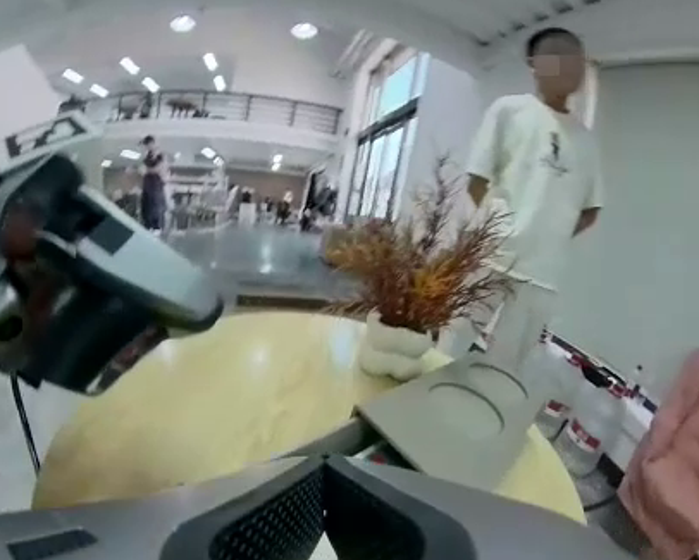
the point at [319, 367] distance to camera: 35 cm
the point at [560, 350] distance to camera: 141 cm
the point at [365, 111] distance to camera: 610 cm
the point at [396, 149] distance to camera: 460 cm
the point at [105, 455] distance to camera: 14 cm
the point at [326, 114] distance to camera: 655 cm
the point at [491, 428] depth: 20 cm
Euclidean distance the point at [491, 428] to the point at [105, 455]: 35 cm
